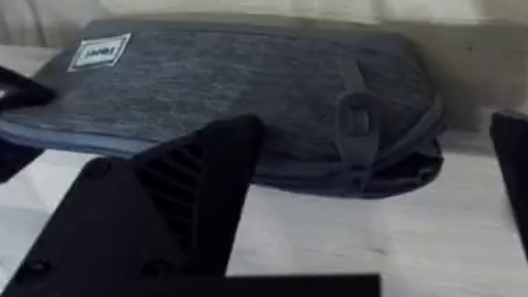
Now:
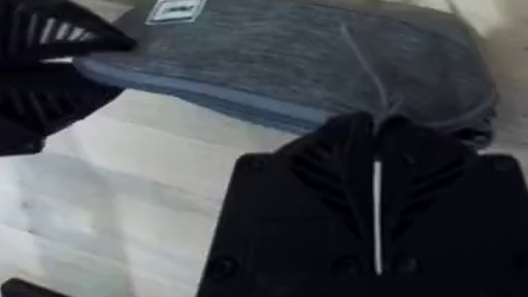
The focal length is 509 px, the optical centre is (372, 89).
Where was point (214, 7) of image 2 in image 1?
[135, 47]
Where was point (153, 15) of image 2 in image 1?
[76, 61]
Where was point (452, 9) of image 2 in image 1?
[390, 19]
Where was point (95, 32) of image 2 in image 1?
[7, 87]
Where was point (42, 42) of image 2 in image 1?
out of view
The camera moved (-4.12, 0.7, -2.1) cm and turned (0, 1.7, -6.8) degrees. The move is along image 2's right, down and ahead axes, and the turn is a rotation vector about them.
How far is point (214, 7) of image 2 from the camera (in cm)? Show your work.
Same point in image 1: (135, 47)
Lens distortion: small
Corrected for the turn = (135, 47) rotated by (0, -1.7, 6.8) degrees = (123, 17)
Shift in x = 123 - 214 = -91 px
Pixels from centre = 123 - 372 = -249 px
Depth = (focal length * move right - pixels from centre * move ahead) / shift = (509 * (-4.12) - (-249) * (-2.1)) / (-91) = (-2097.08 - 522.9) / (-91) = -2619.98 / (-91) = 28.8 cm
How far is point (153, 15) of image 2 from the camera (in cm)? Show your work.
Same point in image 1: (76, 61)
Lens distortion: small
Corrected for the turn = (76, 61) rotated by (0, -1.7, 6.8) degrees = (61, 24)
Shift in x = 61 - 153 = -92 px
Pixels from centre = 61 - 372 = -311 px
Depth = (focal length * move right - pixels from centre * move ahead) / shift = (509 * (-4.12) - (-311) * (-2.1)) / (-92) = (-2097.08 - 653.1) / (-92) = -2750.18 / (-92) = 29.9 cm
